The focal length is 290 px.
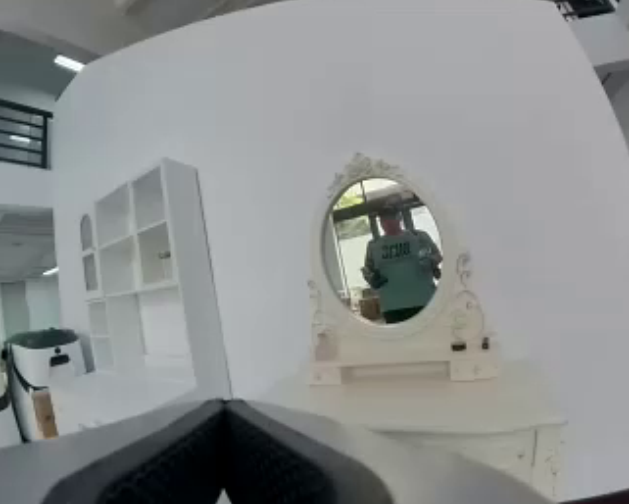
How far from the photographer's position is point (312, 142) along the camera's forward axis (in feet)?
4.230

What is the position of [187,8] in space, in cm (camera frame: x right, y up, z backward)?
(-194.0, 440.6, -409.8)

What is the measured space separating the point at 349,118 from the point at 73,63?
502.7cm

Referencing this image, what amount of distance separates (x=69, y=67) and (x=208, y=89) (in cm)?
427.7

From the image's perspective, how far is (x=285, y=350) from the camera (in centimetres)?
132.5

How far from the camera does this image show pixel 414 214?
3.785ft

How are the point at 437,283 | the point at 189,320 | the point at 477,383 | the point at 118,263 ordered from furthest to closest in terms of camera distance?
1. the point at 118,263
2. the point at 189,320
3. the point at 437,283
4. the point at 477,383

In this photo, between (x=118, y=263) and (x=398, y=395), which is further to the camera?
(x=118, y=263)

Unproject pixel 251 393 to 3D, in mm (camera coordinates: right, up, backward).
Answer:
(-285, -713, -1382)

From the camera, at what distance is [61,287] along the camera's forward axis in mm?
2186

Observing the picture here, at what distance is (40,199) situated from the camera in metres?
2.207

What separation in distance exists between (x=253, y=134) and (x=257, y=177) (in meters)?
0.228

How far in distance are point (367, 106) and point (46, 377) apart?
262.2 cm

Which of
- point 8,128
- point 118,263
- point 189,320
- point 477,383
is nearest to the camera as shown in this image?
point 477,383

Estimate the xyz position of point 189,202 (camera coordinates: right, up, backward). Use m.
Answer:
(-0.642, 0.265, -1.438)

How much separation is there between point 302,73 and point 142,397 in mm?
1705

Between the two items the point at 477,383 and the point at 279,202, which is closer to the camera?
the point at 477,383

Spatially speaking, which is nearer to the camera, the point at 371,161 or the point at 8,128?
the point at 371,161

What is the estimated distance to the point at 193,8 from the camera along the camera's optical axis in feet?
13.590

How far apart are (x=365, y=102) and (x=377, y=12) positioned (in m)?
0.467

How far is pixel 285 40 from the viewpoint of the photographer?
1345 millimetres

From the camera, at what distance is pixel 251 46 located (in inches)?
55.68

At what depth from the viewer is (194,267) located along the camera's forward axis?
54.42 inches
